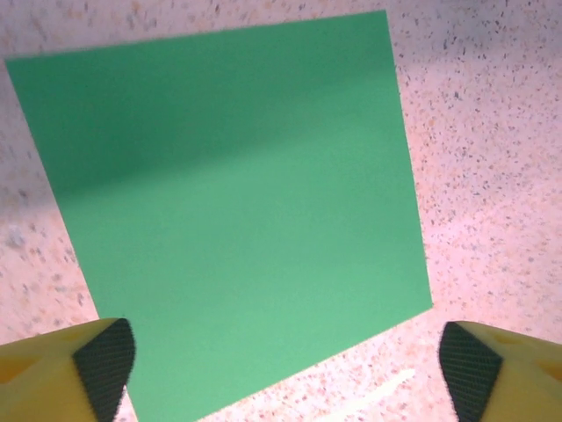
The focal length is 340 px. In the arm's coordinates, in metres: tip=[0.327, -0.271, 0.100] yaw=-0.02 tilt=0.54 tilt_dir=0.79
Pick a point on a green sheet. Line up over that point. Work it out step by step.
Green sheet: pixel (229, 169)
Where the gripper would land: (220, 262)
Error right in the image ≈ 0.005 m
Error up in the image ≈ 0.048 m
Image right, in the arm's axes = (cos(yaw), sin(yaw)) = (cos(-0.02), sin(-0.02)) = (1.000, -0.020)
Image up, in the arm's axes = (-sin(yaw), cos(yaw)) = (0.020, 1.000)
Move = error right * image right + error up * image up = 0.005 * (1.000, -0.020) + 0.048 * (0.020, 1.000) = (0.006, 0.048) m
Goal = tip + move = (0.327, -0.271) + (0.006, 0.048) = (0.333, -0.223) m
Length of the move = sqrt(0.006^2 + 0.048^2) = 0.048 m
Lined up before the move (within 0.02 m)? 0.048 >= 0.02, so no
